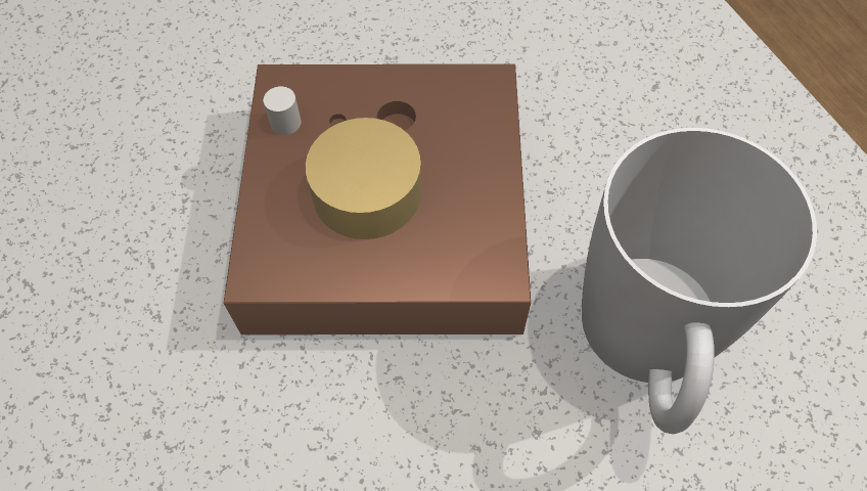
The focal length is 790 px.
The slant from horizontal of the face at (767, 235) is 87°.
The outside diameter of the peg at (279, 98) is 0.016 m.
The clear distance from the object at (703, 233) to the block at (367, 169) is 0.025 m.
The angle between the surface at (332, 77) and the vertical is 90°.
